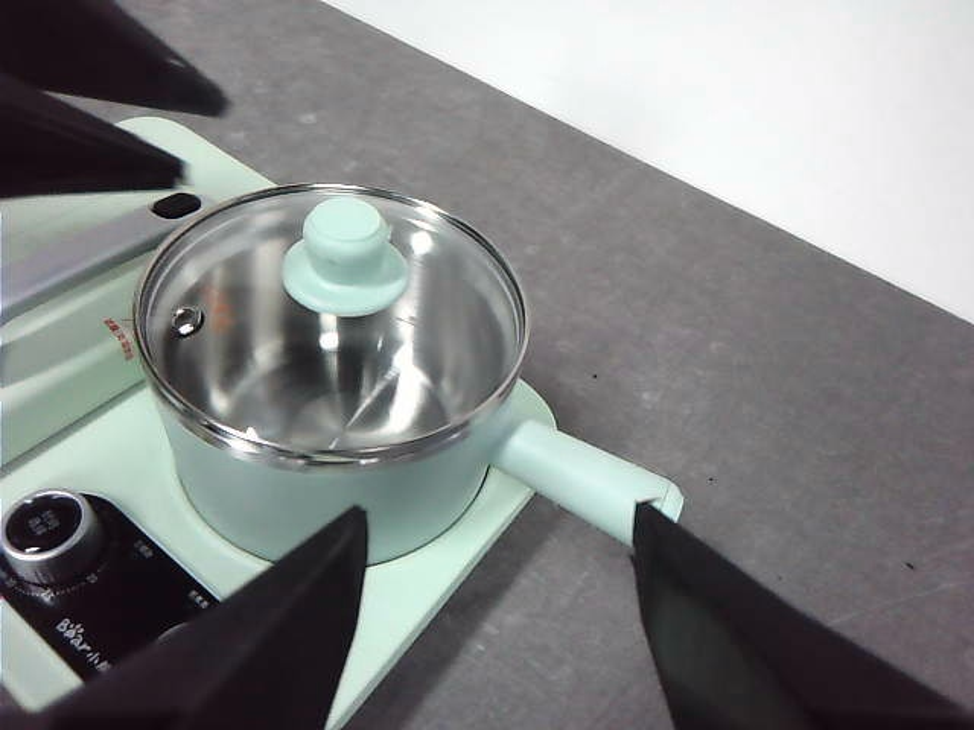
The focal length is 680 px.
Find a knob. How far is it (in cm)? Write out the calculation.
Location: (52, 536)
Opposite edges: (31, 494), (70, 578)
Size in the image = √((70 - 31)² + (578 - 494)²) = 93 px
Real size ≈ 3.8 cm
Distance from the camera = focal length · real size / size in the image = 680 · 3.8 / 93 = 27.8 cm
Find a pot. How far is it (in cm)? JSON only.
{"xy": [370, 303], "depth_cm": 26.6}
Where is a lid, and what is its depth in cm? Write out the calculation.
Location: (323, 323)
Opposite edges: (136, 328), (525, 318)
Size in the image = √((525 - 136)² + (328 - 318)²) = 389 px
Real size ≈ 15.4 cm
Distance from the camera = focal length · real size / size in the image = 680 · 15.4 / 389 = 26.9 cm
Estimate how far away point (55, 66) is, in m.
0.199
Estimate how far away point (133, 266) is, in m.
0.335
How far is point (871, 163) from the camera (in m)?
0.586
